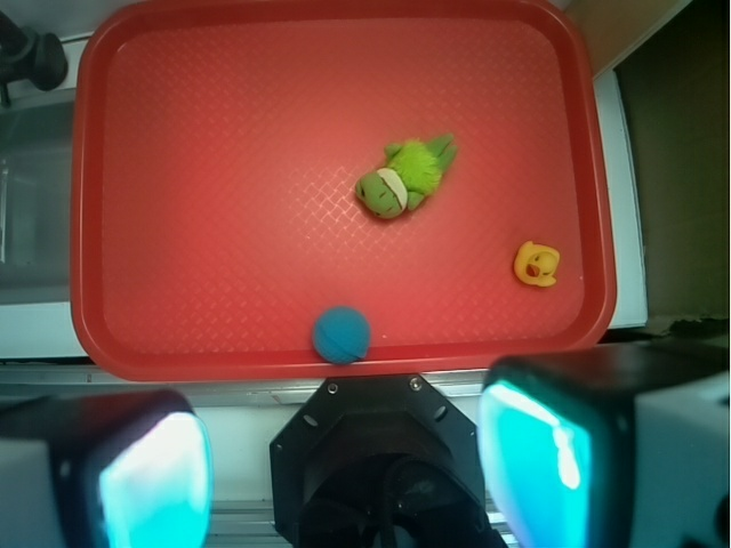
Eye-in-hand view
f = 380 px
Farther one, the blue ball at (343, 333) or the surface at (300, 56)?
Answer:
the surface at (300, 56)
Give me the depth of the surface at (322, 199). I need it in m.
Answer:
approx. 0.287m
If you stretched a string from the green animal at (406, 178) straight to the surface at (274, 252), how long would it be, in m?
Answer:
approx. 0.110m
The yellow duck at (536, 264) — depth, in m?
Answer:
approx. 0.275m
